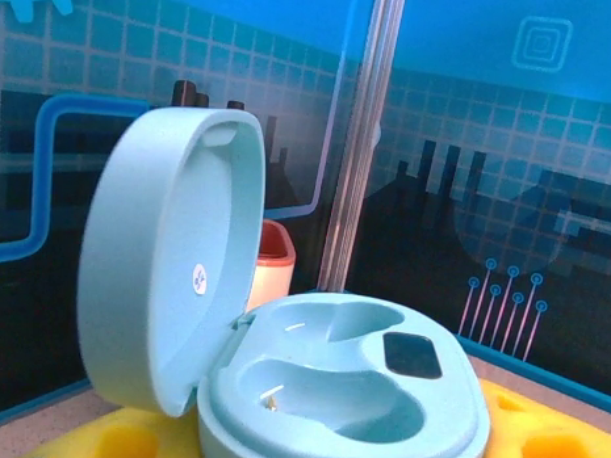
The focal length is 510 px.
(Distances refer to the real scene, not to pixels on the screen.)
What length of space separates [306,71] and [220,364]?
2.385ft

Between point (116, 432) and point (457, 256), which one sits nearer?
point (116, 432)

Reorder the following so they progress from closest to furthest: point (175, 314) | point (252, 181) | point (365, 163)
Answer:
point (175, 314)
point (252, 181)
point (365, 163)

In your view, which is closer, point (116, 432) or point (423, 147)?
point (116, 432)

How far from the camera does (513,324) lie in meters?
0.81

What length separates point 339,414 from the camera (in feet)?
0.23

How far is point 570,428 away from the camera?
6.8cm

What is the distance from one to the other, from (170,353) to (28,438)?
1.588 ft

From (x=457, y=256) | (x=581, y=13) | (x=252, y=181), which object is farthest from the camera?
(x=457, y=256)

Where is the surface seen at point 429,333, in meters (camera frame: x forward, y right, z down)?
(0.088, 0.022, 0.018)

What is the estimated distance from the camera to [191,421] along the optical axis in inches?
2.78

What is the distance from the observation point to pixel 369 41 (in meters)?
0.85

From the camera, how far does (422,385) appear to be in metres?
0.07

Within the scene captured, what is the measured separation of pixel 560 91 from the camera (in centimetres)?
72.7

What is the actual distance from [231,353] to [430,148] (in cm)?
81.9

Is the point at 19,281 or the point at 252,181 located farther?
the point at 19,281

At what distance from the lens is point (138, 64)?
1.734 feet

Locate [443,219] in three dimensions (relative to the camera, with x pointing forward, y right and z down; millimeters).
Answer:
(851, 233, -16)

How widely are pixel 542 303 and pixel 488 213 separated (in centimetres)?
16.4

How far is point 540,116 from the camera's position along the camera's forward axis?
0.74 meters

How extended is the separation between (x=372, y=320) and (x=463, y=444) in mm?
40

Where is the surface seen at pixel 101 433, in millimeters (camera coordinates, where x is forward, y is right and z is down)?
(69, -27, 27)

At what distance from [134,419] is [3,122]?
0.45m
